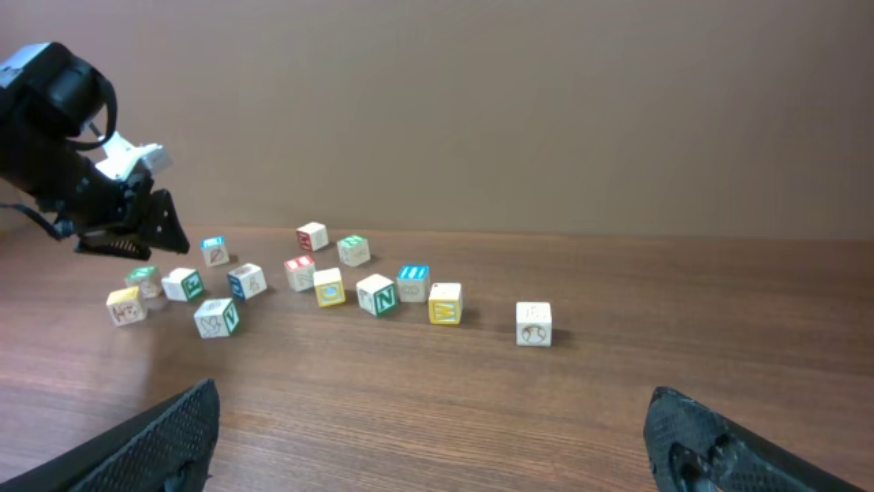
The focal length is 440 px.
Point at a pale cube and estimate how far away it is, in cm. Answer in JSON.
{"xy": [533, 312], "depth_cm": 39.8}
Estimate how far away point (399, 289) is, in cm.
48.2
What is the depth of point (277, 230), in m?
0.72
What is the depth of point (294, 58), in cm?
61.0
